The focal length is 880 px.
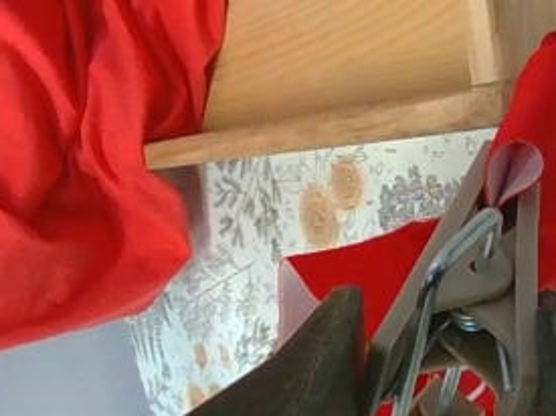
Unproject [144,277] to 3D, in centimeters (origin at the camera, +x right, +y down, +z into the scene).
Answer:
(-9.0, 4.9, 64.9)

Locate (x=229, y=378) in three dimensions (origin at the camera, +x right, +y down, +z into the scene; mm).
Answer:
(-33, 127, 673)

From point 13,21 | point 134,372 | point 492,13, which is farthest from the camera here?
point 134,372

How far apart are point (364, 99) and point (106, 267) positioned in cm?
27.1

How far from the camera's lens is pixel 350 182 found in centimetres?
48.2

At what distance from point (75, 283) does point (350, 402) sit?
0.55 metres

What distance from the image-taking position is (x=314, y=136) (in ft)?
1.33

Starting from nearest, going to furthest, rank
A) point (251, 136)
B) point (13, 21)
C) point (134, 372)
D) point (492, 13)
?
point (492, 13) < point (251, 136) < point (13, 21) < point (134, 372)

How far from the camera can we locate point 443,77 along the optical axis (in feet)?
1.28

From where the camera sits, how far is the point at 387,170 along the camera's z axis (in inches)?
17.76

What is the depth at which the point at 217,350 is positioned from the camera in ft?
2.23

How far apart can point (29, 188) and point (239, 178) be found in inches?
5.51

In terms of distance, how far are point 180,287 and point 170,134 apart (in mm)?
165

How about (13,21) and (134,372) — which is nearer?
(13,21)

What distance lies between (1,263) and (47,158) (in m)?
0.08

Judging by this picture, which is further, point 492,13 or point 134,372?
point 134,372

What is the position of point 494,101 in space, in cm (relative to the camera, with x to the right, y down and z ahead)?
(7.5, -3.7, 29.8)

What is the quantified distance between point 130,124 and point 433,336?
1.565ft

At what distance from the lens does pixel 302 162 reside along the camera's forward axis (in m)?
0.52

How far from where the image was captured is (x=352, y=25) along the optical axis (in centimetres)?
44.4

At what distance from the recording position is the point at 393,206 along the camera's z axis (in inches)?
17.89

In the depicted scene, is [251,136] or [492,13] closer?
[492,13]

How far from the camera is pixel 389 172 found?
451mm
